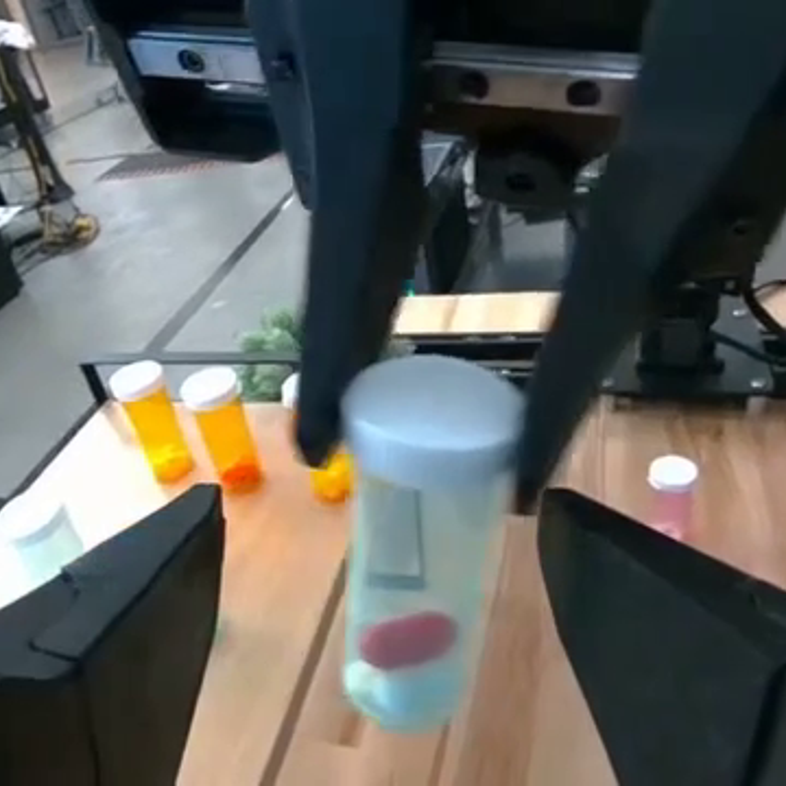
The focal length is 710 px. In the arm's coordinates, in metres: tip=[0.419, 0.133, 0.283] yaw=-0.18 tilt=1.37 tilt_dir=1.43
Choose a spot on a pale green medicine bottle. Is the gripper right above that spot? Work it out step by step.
Pale green medicine bottle: pixel (398, 573)
Where the gripper would land: (411, 579)
Gap right in the picture ≈ -0.002 m
Gap up in the picture ≈ 0.004 m
Picture right, in the arm's axes = (cos(yaw), sin(yaw)) = (cos(-0.18), sin(-0.18)) = (0.984, -0.179)
Picture up, in the arm's axes = (-sin(yaw), cos(yaw)) = (0.179, 0.984)
Move = gap right * picture right + gap up * picture up = -0.002 * (0.984, -0.179) + 0.004 * (0.179, 0.984) = (-0.001, 0.004) m
Goal = tip + move = (0.419, 0.133) + (-0.001, 0.004) = (0.418, 0.137) m
Length of the move = sqrt((-0.001)^2 + 0.004^2) = 0.004 m
Lined up (within 0.02 m)? 0.004 < 0.02, so yes
